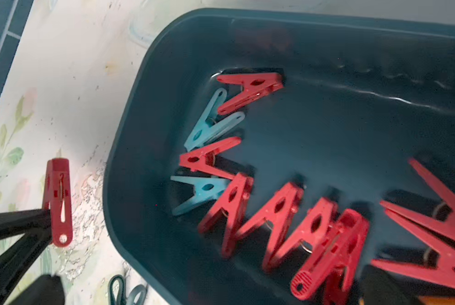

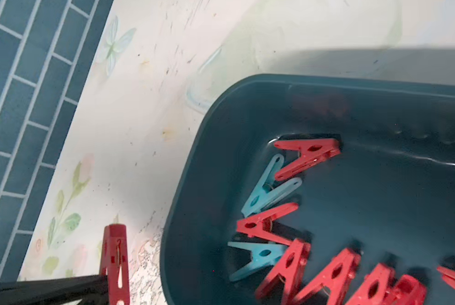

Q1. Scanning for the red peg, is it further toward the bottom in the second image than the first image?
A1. Yes.

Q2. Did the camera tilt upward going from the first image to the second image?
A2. Yes.

